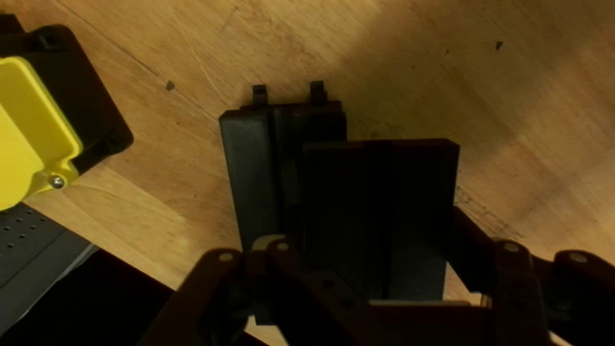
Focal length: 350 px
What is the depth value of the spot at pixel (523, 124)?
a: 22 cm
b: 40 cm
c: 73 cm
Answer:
a: 22 cm
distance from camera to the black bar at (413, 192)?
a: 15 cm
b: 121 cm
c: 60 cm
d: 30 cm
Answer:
a: 15 cm
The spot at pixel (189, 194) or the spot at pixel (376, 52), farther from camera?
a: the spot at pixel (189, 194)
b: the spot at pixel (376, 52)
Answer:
a: the spot at pixel (189, 194)
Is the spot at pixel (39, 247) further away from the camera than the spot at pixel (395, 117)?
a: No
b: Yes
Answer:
b: Yes
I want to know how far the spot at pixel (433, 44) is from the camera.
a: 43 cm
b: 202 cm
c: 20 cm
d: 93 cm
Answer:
c: 20 cm
